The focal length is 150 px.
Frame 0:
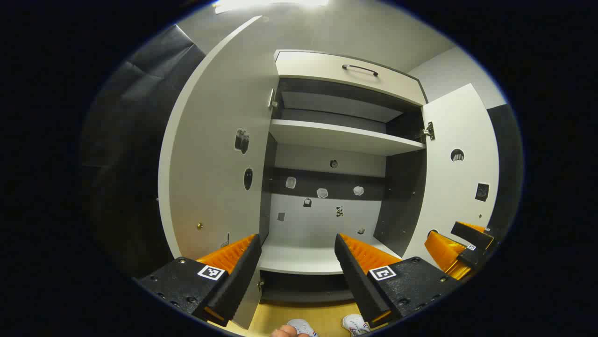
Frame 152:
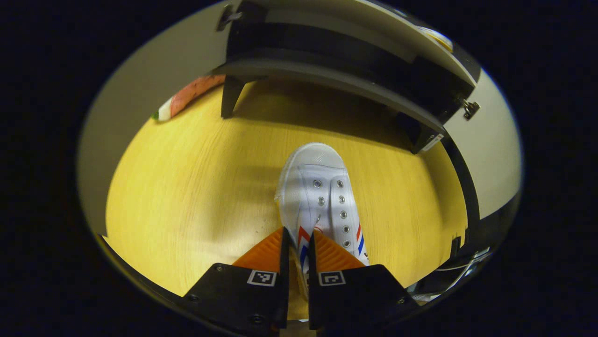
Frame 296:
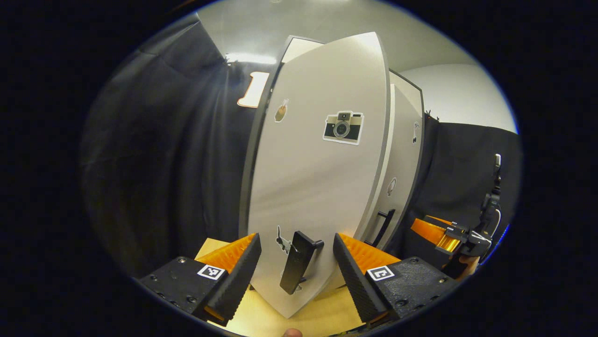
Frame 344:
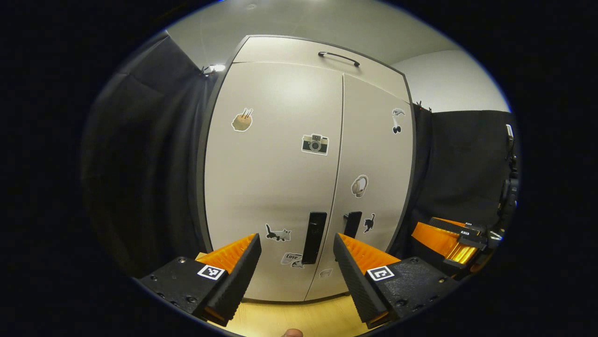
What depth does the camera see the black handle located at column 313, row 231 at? 33.1 centimetres
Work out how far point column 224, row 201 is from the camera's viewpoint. 28.5 centimetres
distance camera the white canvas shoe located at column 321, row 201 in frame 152 15.0 centimetres
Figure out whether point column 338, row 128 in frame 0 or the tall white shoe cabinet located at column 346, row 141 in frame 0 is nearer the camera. point column 338, row 128 in frame 0
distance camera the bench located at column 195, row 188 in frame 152 16.5 centimetres
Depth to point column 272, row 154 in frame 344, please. 29.6 centimetres
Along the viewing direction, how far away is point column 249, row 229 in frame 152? 15.8 centimetres
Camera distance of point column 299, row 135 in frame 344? 30.3 centimetres
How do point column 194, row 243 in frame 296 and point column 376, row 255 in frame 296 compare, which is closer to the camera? point column 376, row 255 in frame 296
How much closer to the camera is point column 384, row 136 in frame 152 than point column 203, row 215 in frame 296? 37.9 centimetres
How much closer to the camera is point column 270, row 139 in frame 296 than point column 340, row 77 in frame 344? 7.7 centimetres
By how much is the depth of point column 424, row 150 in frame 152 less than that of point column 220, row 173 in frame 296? 35.8 centimetres
